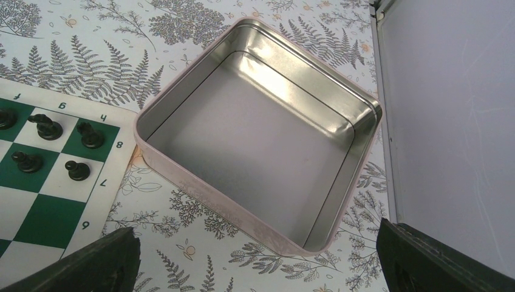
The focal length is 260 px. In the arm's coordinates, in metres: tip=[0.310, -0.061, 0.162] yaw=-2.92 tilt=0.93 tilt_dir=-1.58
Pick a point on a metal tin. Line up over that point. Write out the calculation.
Metal tin: pixel (254, 131)
Going straight down, the gripper lands at: (214, 260)
Error right in the picture ~ 0.034 m
Error up in the picture ~ 0.132 m
Picture right, in the arm's axes = (cos(yaw), sin(yaw)) = (cos(-2.92), sin(-2.92)) = (-0.976, -0.220)
Picture up, in the arm's axes = (-sin(yaw), cos(yaw)) = (0.220, -0.976)
Move = error right * picture right + error up * picture up = 0.034 * (-0.976, -0.220) + 0.132 * (0.220, -0.976) = (-0.004, -0.136) m
Target = tip + move = (0.310, -0.061) + (-0.004, -0.136) = (0.306, -0.197) m
Distance to move = sqrt((-0.004)**2 + (-0.136)**2) = 0.136 m
Lined up already (within 0.02 m)? 0.136 >= 0.02, so no
